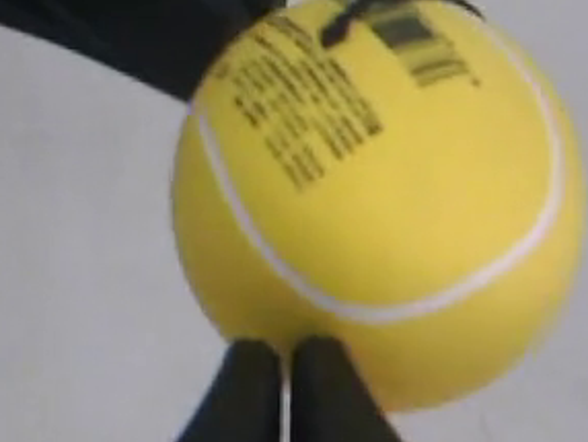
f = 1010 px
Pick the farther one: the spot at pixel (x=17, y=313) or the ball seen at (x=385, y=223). the spot at pixel (x=17, y=313)
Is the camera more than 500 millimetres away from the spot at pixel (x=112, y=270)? nope
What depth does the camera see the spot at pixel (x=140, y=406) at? around 304 millimetres
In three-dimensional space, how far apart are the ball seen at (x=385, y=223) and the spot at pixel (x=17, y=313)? around 244 millimetres
